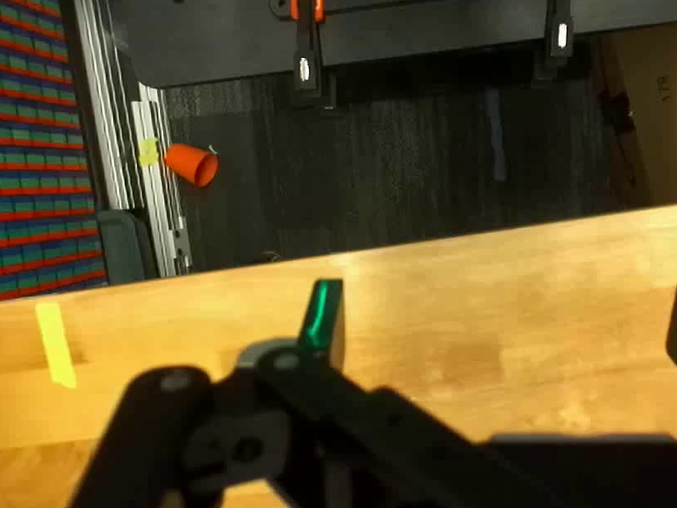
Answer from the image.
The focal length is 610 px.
**Give the pixel coordinates of the orange cup.**
(191, 164)

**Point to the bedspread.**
Not in this picture

**Depth difference? the spot at pixel (402, 141) vs. the spot at pixel (676, 146). In m, please. Leave out the unit.**
0.39

**how far away is the spot at pixel (205, 217) from the spot at pixel (594, 62)
In m, please. Leave out the unit.**
0.91

